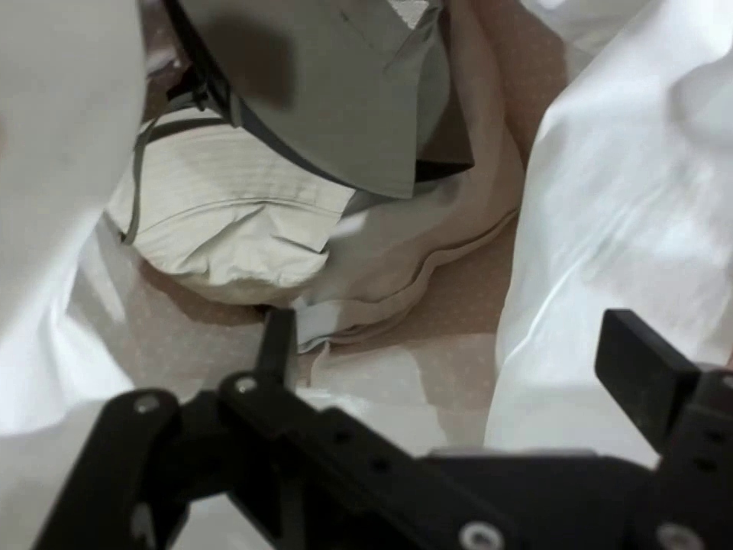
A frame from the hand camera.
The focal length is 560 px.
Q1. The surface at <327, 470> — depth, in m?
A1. 0.084 metres.

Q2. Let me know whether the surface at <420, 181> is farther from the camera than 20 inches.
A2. No

